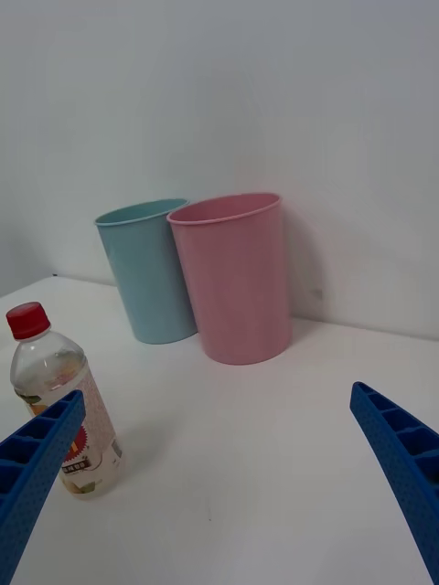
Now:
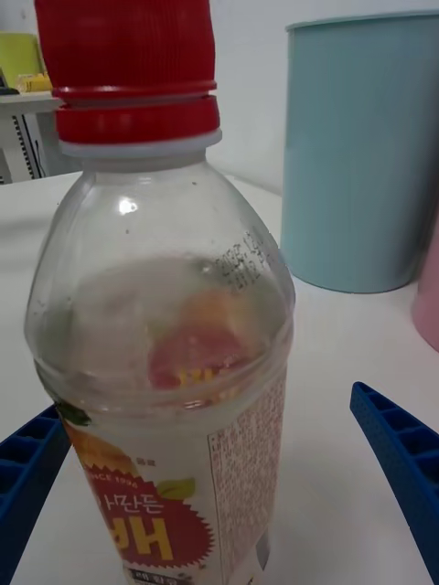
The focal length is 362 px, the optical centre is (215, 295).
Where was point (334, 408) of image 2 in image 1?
[157, 401]
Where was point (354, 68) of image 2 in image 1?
[125, 242]
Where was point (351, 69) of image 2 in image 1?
[124, 242]
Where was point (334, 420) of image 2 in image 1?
[156, 406]
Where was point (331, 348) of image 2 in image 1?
[158, 375]
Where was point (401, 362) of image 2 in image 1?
[191, 370]
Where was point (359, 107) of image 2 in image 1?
[135, 256]
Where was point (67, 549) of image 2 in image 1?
hidden
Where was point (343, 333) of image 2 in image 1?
[165, 365]
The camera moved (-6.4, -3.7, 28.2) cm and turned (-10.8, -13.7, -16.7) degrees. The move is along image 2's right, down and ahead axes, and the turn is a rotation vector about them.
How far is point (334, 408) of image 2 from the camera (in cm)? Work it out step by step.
In image 1: (157, 401)
Lens distortion: small
Corrected for the turn = (157, 401) rotated by (10.8, 13.7, 16.7) degrees = (227, 322)
Shift in x = 227 − 334 = -107 px
Pixels from centre = 227 − 215 = 12 px
Depth = (focal length × move right − pixels from centre × move ahead) ÷ shift = (362 × (-6.4) − 12 × 28.2) ÷ (-107) = (-2316.8 − 338.4) ÷ (-107) = -2655.2 ÷ (-107) = 24.8 cm
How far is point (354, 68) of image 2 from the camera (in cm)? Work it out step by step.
In image 1: (125, 242)
Lens distortion: too large to triangulate
Depth by eye ≈ 25.7 cm
